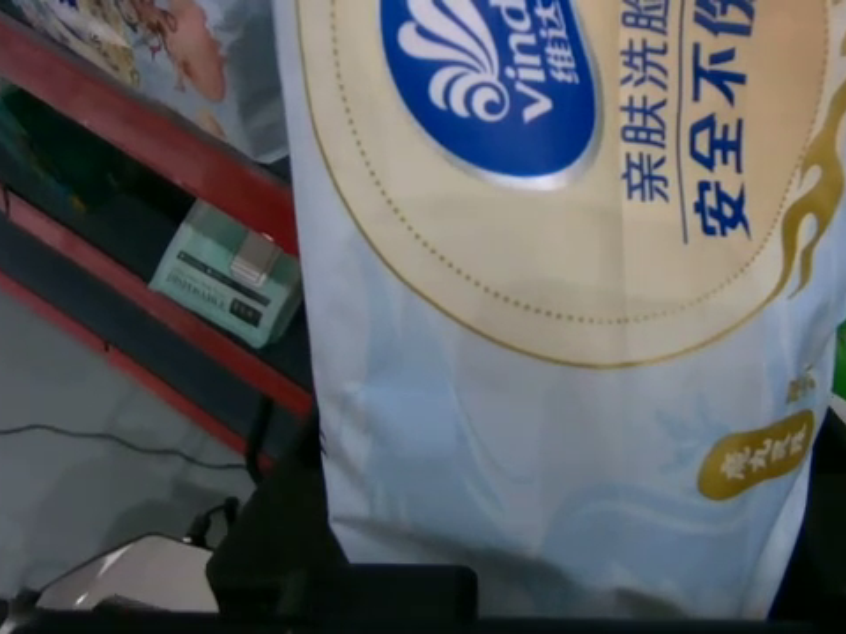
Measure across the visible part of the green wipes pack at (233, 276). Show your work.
True size ~ 18.2 cm
Edge pixels: (171, 241), (293, 311)
Apparent size = sqrt((293 - 171)**2 + (311 - 241)**2) = 141 px
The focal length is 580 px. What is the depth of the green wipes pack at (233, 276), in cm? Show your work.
Distance from the camera = focal length * true size / apparent size = 580 * 18.2 / 141 = 74.9 cm
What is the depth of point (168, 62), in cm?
33.6
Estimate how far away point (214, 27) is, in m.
0.30
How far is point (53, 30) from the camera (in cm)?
38.2
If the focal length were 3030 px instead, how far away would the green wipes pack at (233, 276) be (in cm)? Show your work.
Distance from the camera = focal length * true size / apparent size = 3030 * 18.2 / 141 = 391.1 cm
